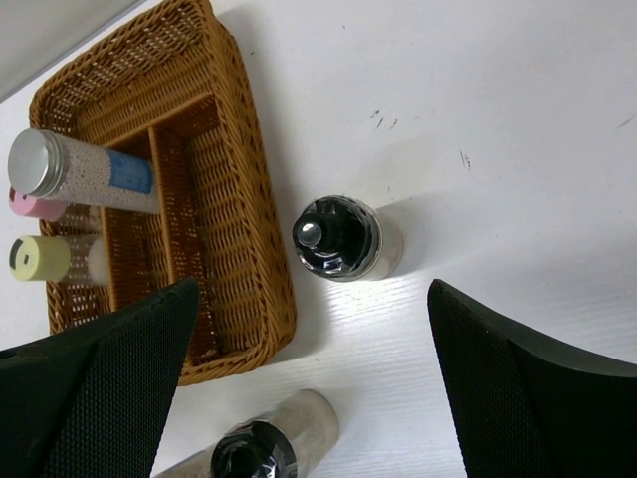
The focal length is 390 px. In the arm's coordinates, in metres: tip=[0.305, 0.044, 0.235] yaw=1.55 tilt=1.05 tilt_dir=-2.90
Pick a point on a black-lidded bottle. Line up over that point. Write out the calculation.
Black-lidded bottle: pixel (345, 241)
Spot straight below the gripper: (424, 284)
Gap right in the image: about -0.027 m
Gap up in the image: about 0.028 m
Image right, in the arm's axes = (cos(yaw), sin(yaw)) = (cos(1.55), sin(1.55)) = (0.021, 1.000)
Image up, in the arm's axes = (-sin(yaw), cos(yaw)) = (-1.000, 0.021)
Move = gap right * image right + gap up * image up = -0.027 * (0.021, 1.000) + 0.028 * (-1.000, 0.021) = (-0.029, -0.026) m
Target = tip + move = (0.305, 0.044) + (-0.029, -0.026) = (0.276, 0.018) m
Distance to move = sqrt((-0.029)^2 + (-0.026)^2) = 0.039 m
Already lined up (within 0.02 m)? 0.039 >= 0.02, so no
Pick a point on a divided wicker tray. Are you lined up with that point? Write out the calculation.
Divided wicker tray: pixel (157, 94)
Spot straight below the gripper: (424, 284)
Gap right in the image: about -0.317 m
Gap up in the image: about 0.233 m
Image right, in the arm's axes = (cos(yaw), sin(yaw)) = (cos(1.55), sin(1.55)) = (0.021, 1.000)
Image up, in the arm's axes = (-sin(yaw), cos(yaw)) = (-1.000, 0.021)
Move = gap right * image right + gap up * image up = -0.317 * (0.021, 1.000) + 0.233 * (-1.000, 0.021) = (-0.240, -0.312) m
Target = tip + move = (0.305, 0.044) + (-0.240, -0.312) = (0.065, -0.268) m
Distance to move = sqrt((-0.240)^2 + (-0.312)^2) = 0.394 m
Lined up (within 0.02 m)? 0.394 >= 0.02, so no
